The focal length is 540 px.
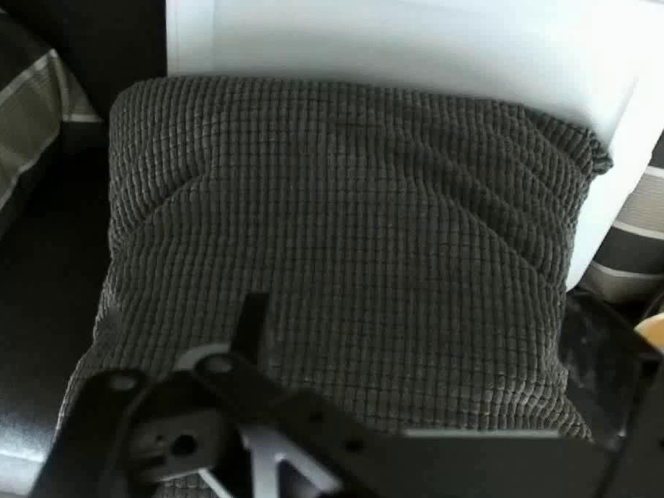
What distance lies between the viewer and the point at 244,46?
59.8 cm

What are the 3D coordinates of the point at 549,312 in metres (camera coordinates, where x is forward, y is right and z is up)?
(0.517, 0.205, -0.060)

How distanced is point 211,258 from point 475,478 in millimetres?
451

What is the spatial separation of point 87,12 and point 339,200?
40.2cm

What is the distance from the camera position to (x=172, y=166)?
54.2 centimetres

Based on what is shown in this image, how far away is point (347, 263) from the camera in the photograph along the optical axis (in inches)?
19.97

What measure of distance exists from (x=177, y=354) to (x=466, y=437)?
41.5 cm

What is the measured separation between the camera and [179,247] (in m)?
0.519

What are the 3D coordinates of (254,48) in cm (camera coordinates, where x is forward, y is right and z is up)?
(59.8, -8.6, 22.3)

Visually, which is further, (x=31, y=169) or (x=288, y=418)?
(x=31, y=169)

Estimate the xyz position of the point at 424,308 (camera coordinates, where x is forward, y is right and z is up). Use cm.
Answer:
(49.3, 8.4, -5.5)

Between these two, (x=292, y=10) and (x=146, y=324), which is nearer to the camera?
(x=146, y=324)

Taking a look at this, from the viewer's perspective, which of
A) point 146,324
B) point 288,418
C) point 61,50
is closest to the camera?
point 288,418

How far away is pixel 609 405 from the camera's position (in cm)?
13.7

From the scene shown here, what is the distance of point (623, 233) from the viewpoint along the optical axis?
75.7 centimetres

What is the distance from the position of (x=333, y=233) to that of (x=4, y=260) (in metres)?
0.476

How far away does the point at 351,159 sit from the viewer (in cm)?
53.6

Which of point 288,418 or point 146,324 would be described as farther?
point 146,324

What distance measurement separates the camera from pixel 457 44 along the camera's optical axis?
0.581 meters

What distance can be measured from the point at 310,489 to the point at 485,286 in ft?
1.432

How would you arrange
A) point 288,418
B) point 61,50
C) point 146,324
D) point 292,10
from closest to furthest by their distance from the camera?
point 288,418, point 146,324, point 292,10, point 61,50

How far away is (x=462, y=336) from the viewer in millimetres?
485

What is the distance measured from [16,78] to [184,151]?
279 mm
